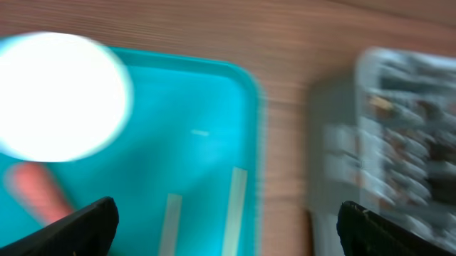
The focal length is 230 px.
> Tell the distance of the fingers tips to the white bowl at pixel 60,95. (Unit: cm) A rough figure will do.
20
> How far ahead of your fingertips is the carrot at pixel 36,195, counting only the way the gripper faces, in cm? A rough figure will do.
9
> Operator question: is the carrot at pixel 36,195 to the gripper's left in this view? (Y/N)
Y
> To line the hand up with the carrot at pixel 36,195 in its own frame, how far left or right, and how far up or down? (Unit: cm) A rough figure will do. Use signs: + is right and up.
[-18, -8]
